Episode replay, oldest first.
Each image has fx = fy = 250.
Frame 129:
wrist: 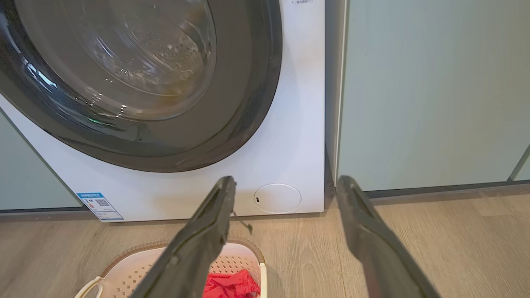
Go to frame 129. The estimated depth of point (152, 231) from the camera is 698 mm.
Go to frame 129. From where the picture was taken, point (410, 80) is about 422 mm away.
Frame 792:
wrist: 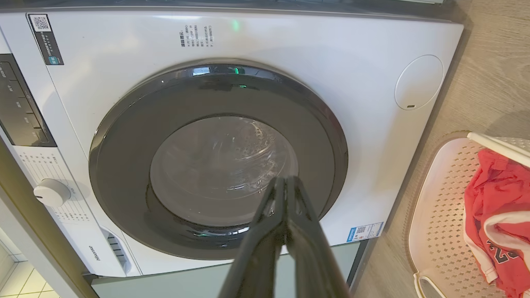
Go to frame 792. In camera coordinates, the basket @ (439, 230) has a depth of 464 mm.
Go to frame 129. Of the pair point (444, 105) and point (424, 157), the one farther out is point (424, 157).
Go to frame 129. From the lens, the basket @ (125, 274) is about 472 mm away.
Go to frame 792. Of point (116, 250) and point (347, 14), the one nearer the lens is point (347, 14).
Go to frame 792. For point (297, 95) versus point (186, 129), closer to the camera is point (297, 95).
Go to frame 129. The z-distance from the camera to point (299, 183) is 570 mm.
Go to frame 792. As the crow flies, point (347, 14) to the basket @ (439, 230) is 434 mm.
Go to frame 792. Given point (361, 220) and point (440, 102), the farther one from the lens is point (361, 220).
